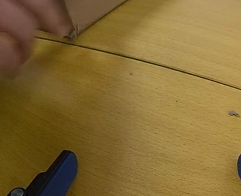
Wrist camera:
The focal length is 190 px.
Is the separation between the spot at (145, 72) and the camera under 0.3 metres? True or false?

True

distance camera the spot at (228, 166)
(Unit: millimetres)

100 millimetres

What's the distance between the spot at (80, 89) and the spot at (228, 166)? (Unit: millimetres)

125 millimetres

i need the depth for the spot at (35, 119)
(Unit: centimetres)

14.8 centimetres

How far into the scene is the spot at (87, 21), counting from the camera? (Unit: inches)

8.1 inches

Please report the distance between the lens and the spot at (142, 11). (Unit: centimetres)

21.8 centimetres

